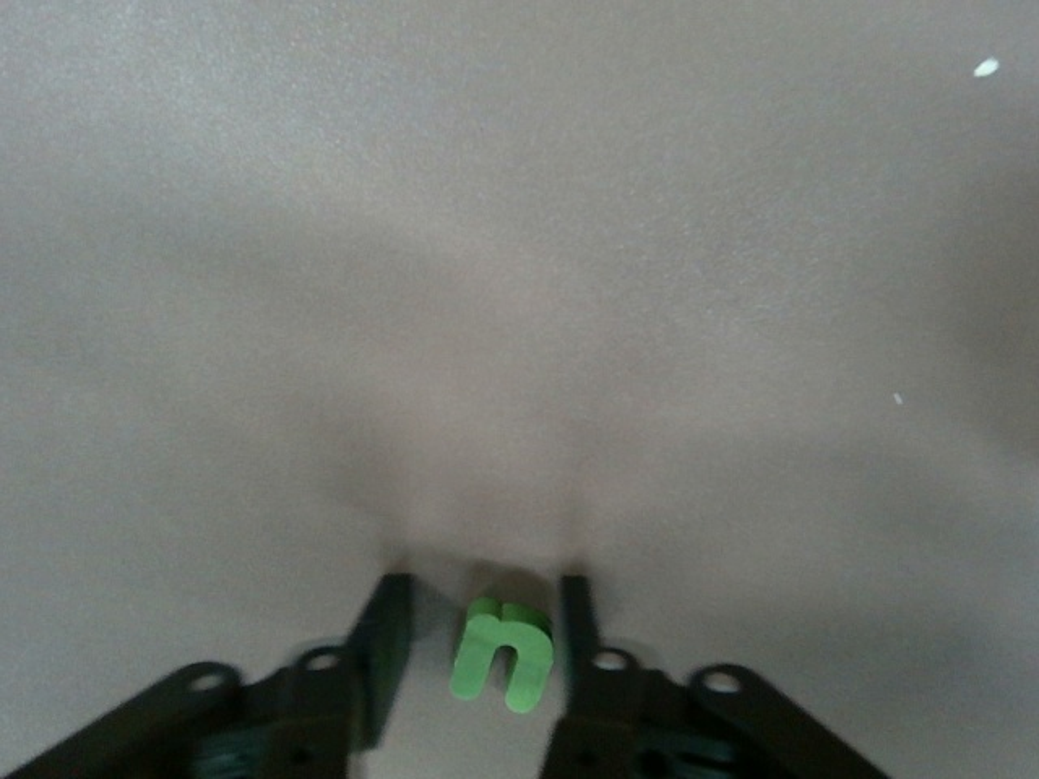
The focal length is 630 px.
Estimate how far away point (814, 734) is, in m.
0.096
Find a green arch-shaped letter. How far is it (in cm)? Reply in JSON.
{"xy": [495, 625], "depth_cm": 14.9}
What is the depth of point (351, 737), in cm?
9.0
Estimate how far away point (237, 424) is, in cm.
14.4
